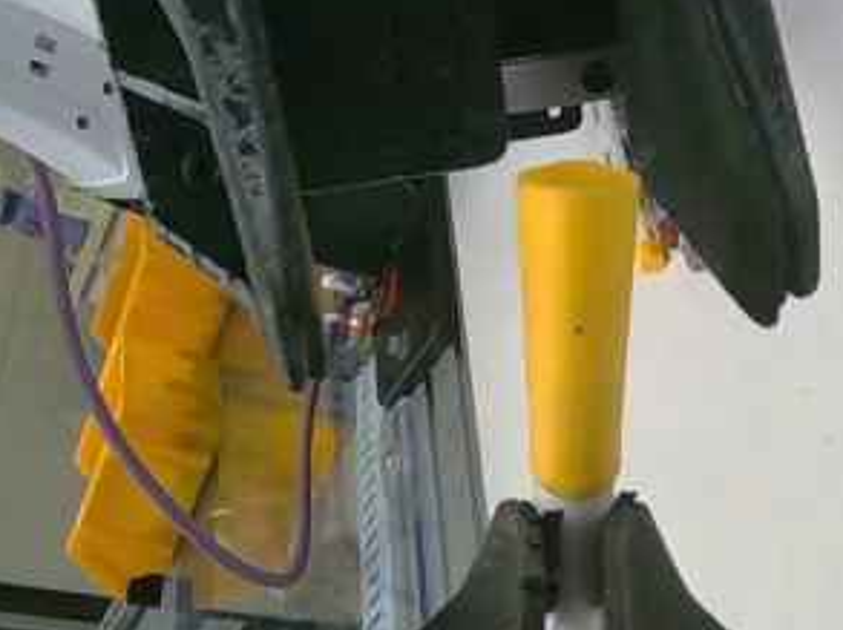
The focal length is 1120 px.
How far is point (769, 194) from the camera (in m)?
0.126
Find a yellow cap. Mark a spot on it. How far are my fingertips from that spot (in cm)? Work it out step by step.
Where the fingertips would meet: pixel (580, 523), depth ≈ 14.9 cm
Yellow cap: pixel (576, 208), depth ≈ 10.8 cm
Ahead = object depth - fingertip depth = 10.8 - 14.9 = -4.1 cm
Right of the fingertips ≈ 0.0 cm
Down from the fingertips ≈ -3.5 cm
Total distance = √(ahead² + right² + down²) = √((-4.1)² + 0.0² + (-3.5)²) = 5.4 cm
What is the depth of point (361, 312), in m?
0.607
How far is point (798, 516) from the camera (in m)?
0.297
